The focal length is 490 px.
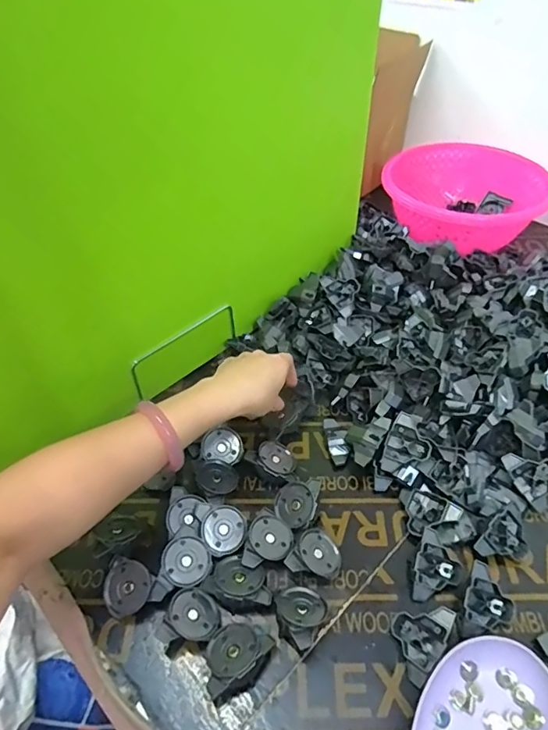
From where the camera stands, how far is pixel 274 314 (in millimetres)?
646

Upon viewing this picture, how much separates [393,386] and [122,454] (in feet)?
1.009

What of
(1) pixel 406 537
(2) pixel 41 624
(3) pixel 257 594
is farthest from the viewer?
(2) pixel 41 624

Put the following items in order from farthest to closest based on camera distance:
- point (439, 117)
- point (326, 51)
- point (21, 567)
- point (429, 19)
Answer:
point (439, 117) → point (429, 19) → point (326, 51) → point (21, 567)

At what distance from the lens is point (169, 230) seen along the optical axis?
0.508 metres

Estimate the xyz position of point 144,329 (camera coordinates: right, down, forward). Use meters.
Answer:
(-0.147, -0.041, 0.550)

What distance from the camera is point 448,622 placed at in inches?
15.37

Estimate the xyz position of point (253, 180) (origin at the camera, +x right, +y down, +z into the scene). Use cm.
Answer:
(-2.4, -21.3, 56.3)

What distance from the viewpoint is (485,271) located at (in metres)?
0.688

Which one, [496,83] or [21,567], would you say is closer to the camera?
[21,567]

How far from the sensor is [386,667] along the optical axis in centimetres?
39.4

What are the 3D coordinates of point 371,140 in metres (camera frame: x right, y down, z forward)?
(0.164, -0.378, 0.820)

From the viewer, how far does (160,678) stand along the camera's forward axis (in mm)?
391

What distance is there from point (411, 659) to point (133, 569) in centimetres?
24.5

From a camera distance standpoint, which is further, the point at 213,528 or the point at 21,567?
the point at 213,528

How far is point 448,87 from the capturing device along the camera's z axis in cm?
81.4

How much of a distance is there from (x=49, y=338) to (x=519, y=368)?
19.70 inches

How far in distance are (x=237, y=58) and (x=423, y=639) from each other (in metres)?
0.545

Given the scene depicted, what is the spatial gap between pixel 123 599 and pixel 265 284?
1.344 feet

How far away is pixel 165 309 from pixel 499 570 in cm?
43.3

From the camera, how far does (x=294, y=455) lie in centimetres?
53.5

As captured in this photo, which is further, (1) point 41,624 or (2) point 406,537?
(1) point 41,624

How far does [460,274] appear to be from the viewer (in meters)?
0.671
